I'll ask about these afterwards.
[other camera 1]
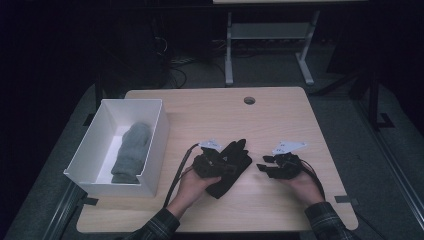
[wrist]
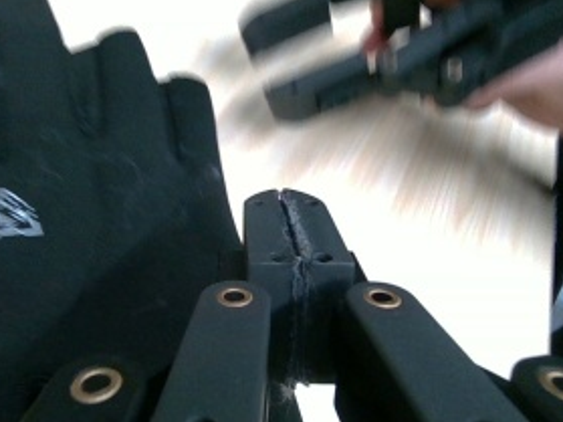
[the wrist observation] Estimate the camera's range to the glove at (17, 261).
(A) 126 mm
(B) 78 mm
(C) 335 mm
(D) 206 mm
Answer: A
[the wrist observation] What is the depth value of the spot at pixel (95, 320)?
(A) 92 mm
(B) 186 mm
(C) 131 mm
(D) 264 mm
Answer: C
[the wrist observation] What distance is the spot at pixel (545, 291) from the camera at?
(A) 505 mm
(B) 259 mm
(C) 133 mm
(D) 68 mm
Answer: B
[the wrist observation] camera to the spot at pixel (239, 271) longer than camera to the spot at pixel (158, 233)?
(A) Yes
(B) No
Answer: B
